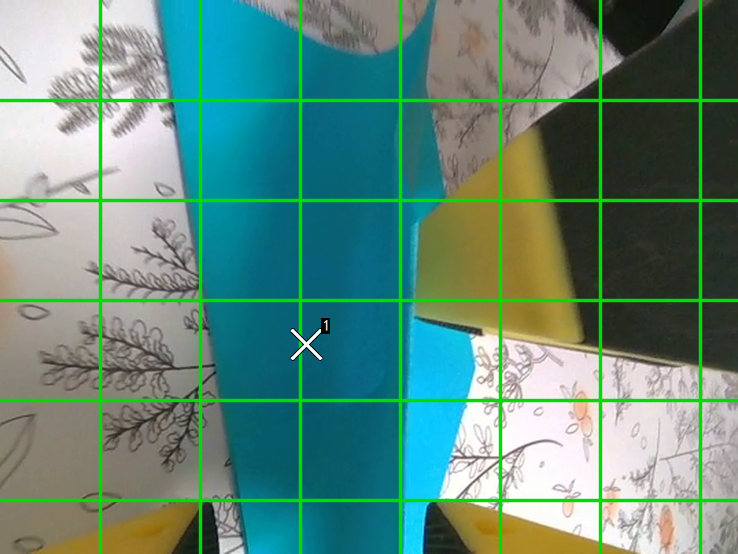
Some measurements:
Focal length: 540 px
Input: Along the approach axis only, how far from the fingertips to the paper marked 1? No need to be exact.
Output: 50 mm
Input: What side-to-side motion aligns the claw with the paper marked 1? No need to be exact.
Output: 3 mm left
